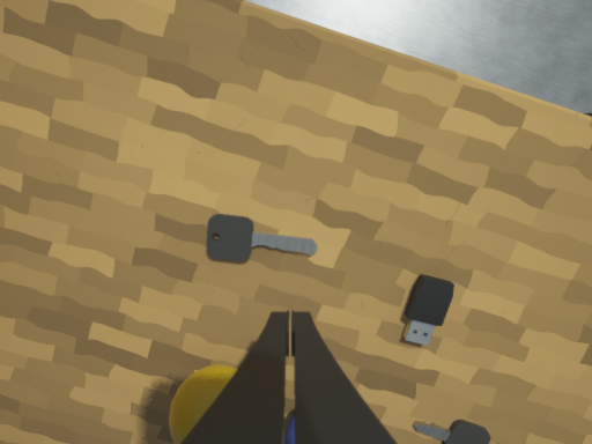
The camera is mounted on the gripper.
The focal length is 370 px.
Prompt: Tell me how to nudge the arm so it's aiming right at the key at (245, 238). Give it in cm.
Response: left 2 / up 2

Prompt: Between the plug and the key at (456, 433), which lies closer to the gripper fingers?
Response: plug

Prompt: Which one's nearer to the gripper jaws — point (125, 170) or point (583, 361)?
Response: point (125, 170)

